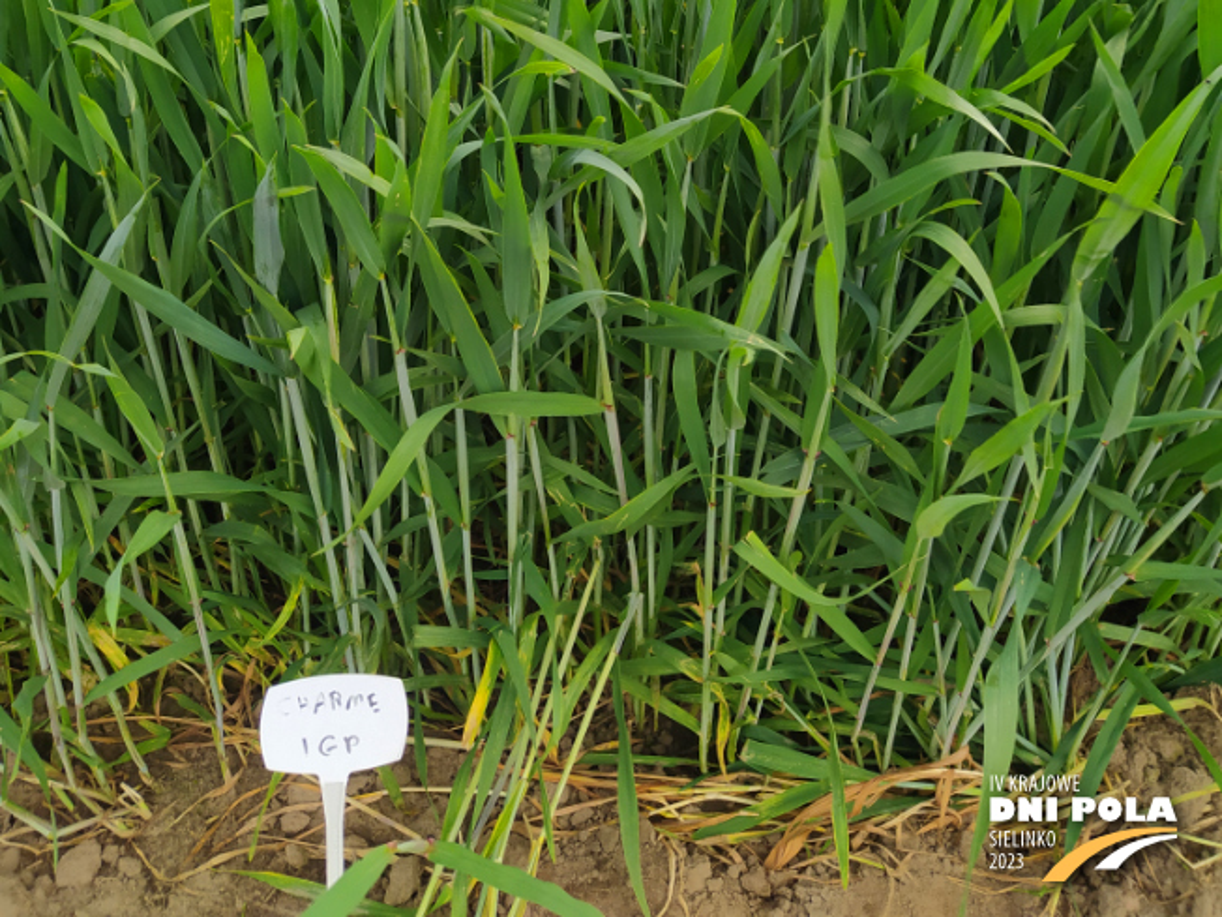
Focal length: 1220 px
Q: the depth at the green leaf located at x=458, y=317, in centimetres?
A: Depth: 70 centimetres.
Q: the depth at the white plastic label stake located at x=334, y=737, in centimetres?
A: Depth: 71 centimetres.
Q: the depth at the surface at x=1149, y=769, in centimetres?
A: Depth: 91 centimetres.
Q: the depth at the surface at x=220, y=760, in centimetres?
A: Depth: 91 centimetres.
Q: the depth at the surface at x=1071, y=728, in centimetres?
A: Depth: 88 centimetres.
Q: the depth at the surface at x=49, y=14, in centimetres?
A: Depth: 74 centimetres.
